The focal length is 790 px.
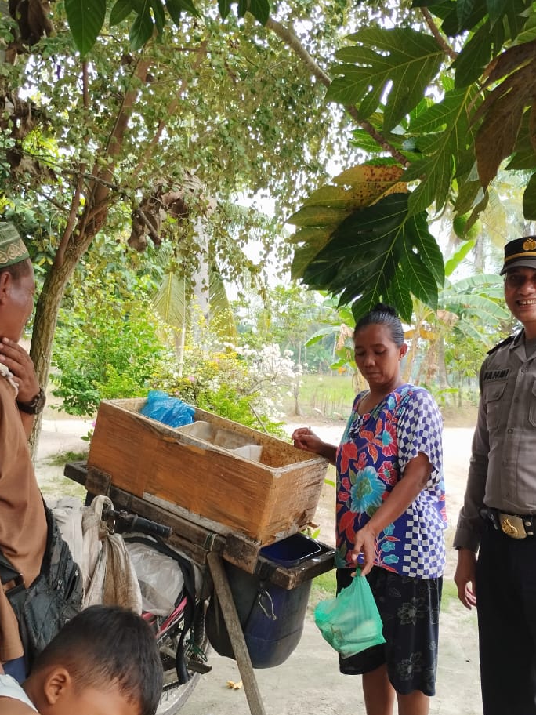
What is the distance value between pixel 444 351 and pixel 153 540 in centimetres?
1200

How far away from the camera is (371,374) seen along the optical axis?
10.3 ft

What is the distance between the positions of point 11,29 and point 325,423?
51.4 feet

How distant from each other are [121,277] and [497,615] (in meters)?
5.07

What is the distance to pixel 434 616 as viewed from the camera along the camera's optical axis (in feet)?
10.1

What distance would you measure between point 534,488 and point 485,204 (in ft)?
3.61

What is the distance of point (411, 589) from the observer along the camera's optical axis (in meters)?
3.04

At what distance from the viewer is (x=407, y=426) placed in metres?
3.01

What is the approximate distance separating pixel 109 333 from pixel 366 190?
8.36 m

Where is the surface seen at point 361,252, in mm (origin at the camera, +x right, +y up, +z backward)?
(278, 312, -2366)

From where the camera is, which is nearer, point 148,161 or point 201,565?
point 201,565

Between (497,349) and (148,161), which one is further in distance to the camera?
(148,161)

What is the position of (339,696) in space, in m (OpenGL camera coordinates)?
(0.38, -1.82, -4.18)

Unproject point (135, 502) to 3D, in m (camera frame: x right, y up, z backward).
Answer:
(-0.53, -0.59, -3.17)

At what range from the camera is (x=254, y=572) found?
9.47 feet

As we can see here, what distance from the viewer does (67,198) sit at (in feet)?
21.3

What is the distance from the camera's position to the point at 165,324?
11.6 meters

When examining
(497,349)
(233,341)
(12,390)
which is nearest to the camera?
(12,390)

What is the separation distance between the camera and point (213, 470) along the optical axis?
2.98 meters

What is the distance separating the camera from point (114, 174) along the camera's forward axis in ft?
19.4

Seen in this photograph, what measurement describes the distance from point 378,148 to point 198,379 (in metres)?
6.30

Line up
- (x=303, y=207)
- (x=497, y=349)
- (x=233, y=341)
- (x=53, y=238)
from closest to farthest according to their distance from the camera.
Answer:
(x=303, y=207) → (x=497, y=349) → (x=53, y=238) → (x=233, y=341)

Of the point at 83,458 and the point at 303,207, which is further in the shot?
the point at 83,458
